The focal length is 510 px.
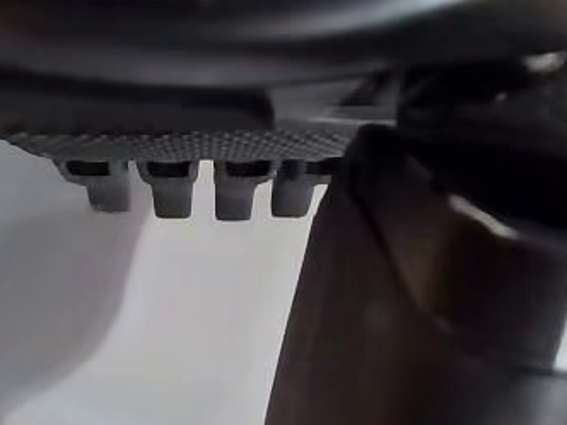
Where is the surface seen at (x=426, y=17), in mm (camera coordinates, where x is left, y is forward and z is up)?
(-12, 49, 17)

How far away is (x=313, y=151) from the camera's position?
0.08m

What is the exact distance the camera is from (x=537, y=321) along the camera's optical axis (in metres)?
0.05

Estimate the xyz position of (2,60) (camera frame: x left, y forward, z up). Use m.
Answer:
(0.028, 0.049, 0.015)

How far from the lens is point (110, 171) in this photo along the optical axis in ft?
0.35

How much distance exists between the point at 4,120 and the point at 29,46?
20mm

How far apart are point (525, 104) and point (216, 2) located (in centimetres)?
3.3

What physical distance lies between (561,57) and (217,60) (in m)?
0.03

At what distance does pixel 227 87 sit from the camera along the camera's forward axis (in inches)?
2.13

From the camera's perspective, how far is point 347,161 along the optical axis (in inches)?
2.64

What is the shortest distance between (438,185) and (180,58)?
28mm

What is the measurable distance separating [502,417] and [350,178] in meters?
0.03

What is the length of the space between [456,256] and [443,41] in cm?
2.0

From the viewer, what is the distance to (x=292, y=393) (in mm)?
66

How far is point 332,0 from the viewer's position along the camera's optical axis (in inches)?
1.85

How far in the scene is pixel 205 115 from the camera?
0.06 meters

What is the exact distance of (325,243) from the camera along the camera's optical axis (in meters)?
0.07

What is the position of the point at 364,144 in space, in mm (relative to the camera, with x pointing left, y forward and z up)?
(-9, 65, 8)
